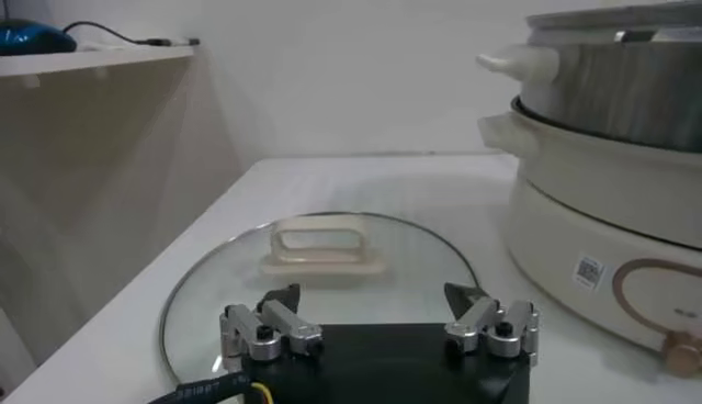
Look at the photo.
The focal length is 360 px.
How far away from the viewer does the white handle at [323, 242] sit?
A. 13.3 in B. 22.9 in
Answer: A. 13.3 in
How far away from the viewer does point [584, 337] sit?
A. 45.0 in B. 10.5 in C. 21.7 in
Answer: B. 10.5 in
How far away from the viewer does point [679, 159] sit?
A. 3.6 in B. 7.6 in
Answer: B. 7.6 in
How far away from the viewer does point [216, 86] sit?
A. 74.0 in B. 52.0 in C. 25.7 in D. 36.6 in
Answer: C. 25.7 in
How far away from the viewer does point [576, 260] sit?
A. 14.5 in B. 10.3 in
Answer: B. 10.3 in
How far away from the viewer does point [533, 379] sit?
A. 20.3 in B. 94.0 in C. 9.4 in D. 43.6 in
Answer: C. 9.4 in
